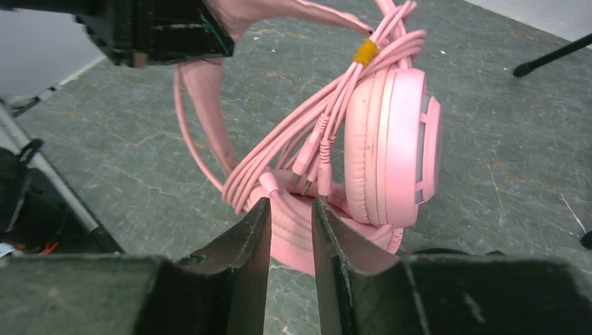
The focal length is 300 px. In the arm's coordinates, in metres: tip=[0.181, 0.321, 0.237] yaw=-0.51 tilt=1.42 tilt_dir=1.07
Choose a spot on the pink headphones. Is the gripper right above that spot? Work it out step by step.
Pink headphones: at (391, 146)
Where the gripper would land: (295, 225)
Gap right in the picture ≈ 0.053 m
Gap up in the picture ≈ 0.028 m
Picture right, in the arm's axes = (cos(yaw), sin(yaw)) = (cos(-0.51), sin(-0.51)) = (0.873, -0.488)
Picture up, in the arm's axes = (-sin(yaw), cos(yaw)) = (0.488, 0.873)
Move = gap right × picture right + gap up × picture up = 0.053 × (0.873, -0.488) + 0.028 × (0.488, 0.873) = (0.060, -0.001) m
Target = tip + move = (0.181, 0.321) + (0.060, -0.001) = (0.241, 0.320) m
Length of the move = √(0.060² + (-0.001)²) = 0.060 m
Lined up (within 0.02 m)? 0.060 ≥ 0.02, so no
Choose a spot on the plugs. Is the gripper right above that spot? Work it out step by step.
Plugs: at (315, 174)
Where the gripper would land: (295, 225)
Gap right in the picture ≈ 0.013 m
Gap up in the picture ≈ 0.029 m
Picture right, in the arm's axes = (cos(yaw), sin(yaw)) = (cos(-0.51), sin(-0.51)) = (0.873, -0.488)
Picture up, in the arm's axes = (-sin(yaw), cos(yaw)) = (0.488, 0.873)
Move = gap right × picture right + gap up × picture up = 0.013 × (0.873, -0.488) + 0.029 × (0.488, 0.873) = (0.026, 0.019) m
Target = tip + move = (0.181, 0.321) + (0.026, 0.019) = (0.207, 0.340) m
Length of the move = √(0.026² + 0.019²) = 0.032 m
Lined up (within 0.02 m)? 0.032 ≥ 0.02, so no
